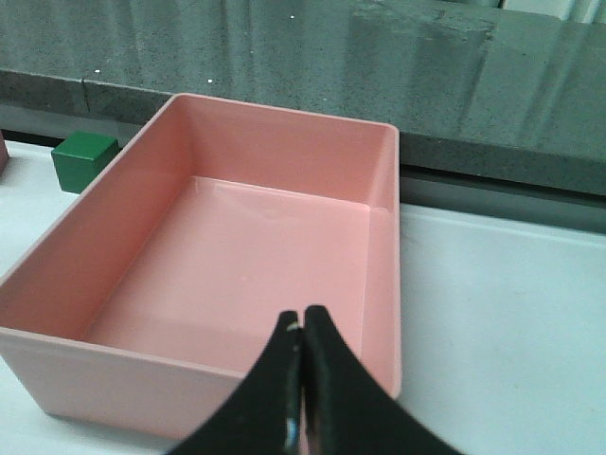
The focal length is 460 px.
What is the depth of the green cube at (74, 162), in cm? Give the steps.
Real span: about 6.6 cm
Edges: (58, 179), (102, 135)
Span in the image = sqrt((102 - 58)^2 + (179 - 135)^2) = 62 px
Depth = focal length * real span / span in the image = 460 * 6.6 / 62 = 49.0 cm
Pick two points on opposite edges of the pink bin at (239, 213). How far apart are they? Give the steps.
Real span: about 25.2 cm
Edges: (16, 266), (399, 266)
Span in the image = 399 - 16 = 383 px
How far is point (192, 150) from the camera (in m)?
0.531
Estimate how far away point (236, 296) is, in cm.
41.1
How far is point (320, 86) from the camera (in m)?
0.570
